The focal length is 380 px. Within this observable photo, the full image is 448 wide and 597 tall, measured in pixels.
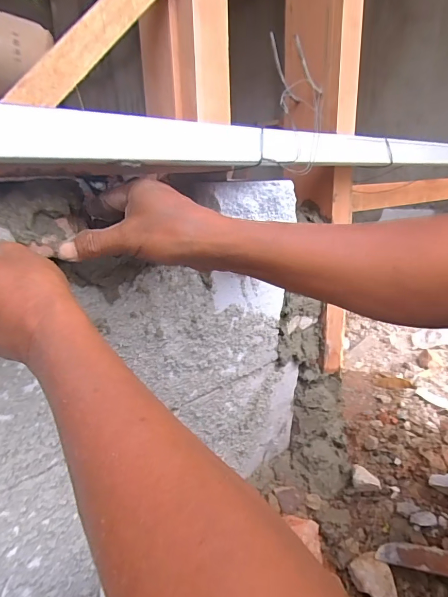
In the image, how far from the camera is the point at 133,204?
1.037 ft

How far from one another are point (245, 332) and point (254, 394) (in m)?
0.116

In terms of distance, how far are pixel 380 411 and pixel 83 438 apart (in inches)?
29.39

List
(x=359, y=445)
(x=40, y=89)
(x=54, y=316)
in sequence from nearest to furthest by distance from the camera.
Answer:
(x=54, y=316)
(x=40, y=89)
(x=359, y=445)

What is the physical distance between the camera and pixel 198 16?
0.377 meters

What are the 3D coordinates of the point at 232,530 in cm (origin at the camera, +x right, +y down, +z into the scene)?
(0.4, 8.6, 14.3)

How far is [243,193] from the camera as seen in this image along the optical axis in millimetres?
410

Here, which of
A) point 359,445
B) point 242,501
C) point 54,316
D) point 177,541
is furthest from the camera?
point 359,445

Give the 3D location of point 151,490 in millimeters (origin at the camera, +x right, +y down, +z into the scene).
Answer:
(-28, 75, 155)

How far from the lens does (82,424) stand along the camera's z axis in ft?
0.607

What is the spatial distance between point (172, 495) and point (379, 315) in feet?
0.731

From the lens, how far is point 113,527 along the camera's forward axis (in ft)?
0.495

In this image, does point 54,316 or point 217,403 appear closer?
point 54,316

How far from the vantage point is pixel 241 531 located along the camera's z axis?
0.143 meters

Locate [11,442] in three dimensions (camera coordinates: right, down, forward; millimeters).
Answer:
(-197, 134, 380)

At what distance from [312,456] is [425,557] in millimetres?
217

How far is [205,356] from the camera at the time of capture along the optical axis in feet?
1.658

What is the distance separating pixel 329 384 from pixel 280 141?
1.588 ft

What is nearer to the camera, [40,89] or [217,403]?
[40,89]

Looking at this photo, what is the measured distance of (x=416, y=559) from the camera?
0.494 meters

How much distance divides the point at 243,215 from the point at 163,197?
125 millimetres

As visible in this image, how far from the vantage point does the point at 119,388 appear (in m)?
0.198

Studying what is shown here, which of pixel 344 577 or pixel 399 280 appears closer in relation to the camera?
pixel 399 280
